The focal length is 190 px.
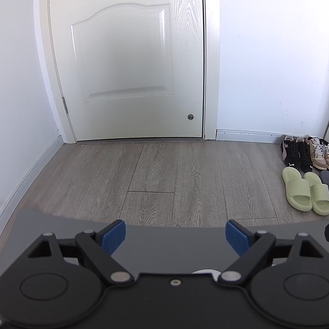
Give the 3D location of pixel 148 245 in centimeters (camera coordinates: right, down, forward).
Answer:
(-4.9, 23.7, 51.5)

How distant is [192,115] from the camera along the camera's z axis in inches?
36.47

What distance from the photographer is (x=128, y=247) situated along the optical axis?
0.52 m

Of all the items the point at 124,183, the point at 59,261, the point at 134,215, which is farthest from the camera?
the point at 124,183

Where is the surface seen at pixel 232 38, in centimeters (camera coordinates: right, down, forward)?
(29.1, -57.0, 66.6)

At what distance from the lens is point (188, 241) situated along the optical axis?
516 mm

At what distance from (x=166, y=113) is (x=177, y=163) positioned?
27.1 cm

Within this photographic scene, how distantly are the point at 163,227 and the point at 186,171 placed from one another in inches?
12.25

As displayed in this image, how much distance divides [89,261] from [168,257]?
465 millimetres

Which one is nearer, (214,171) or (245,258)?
(245,258)

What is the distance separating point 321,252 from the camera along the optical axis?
5.7cm

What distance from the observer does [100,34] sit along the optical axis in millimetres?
699

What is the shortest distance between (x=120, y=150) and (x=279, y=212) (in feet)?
2.65

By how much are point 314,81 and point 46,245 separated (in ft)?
3.76

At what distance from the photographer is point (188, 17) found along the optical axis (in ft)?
2.07

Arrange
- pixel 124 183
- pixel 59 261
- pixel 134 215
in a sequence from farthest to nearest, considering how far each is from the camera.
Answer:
1. pixel 124 183
2. pixel 134 215
3. pixel 59 261

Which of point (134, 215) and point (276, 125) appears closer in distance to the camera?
point (134, 215)

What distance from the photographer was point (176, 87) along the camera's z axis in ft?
2.78

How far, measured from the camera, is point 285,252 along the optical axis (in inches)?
2.95

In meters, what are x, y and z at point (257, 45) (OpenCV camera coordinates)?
(0.410, -0.558, 0.660)

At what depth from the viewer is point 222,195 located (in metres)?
0.67

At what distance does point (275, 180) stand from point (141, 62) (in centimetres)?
80.3

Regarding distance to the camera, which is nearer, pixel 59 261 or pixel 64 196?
pixel 59 261
